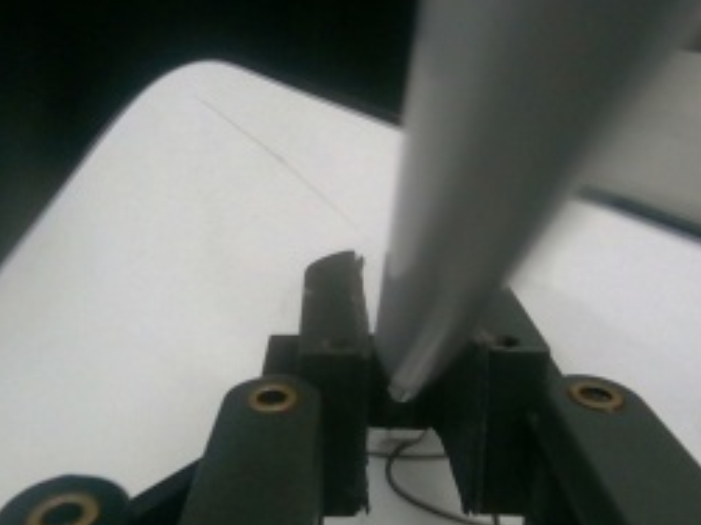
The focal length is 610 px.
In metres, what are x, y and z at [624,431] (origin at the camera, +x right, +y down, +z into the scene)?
(0.029, 0.018, 0.065)

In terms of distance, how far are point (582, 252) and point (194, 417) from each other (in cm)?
9.3

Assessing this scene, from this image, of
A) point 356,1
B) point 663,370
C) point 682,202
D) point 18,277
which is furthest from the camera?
point 682,202

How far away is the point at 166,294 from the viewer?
0.163 metres

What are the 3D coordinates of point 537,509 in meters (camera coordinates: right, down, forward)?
(0.023, 0.031, 0.076)

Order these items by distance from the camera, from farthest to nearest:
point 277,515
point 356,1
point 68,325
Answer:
point 356,1 → point 68,325 → point 277,515

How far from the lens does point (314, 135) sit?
0.167 m

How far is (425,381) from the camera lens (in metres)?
0.087

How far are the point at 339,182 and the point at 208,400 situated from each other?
0.204 ft

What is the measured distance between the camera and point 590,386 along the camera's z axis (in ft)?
0.238

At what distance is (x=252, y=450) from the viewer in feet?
0.203

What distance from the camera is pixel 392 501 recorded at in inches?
3.84

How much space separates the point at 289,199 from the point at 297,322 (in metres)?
0.038

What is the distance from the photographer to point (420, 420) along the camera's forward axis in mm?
91

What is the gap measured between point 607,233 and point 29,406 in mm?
154

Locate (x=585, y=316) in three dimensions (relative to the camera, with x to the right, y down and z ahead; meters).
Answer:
(0.043, 0.010, 0.113)

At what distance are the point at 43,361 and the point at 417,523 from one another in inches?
4.72

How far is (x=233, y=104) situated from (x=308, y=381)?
13.2 centimetres

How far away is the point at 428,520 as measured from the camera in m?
0.109

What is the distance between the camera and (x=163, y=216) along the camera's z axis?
17.8cm

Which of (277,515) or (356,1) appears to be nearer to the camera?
(277,515)

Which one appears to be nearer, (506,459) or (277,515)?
(277,515)
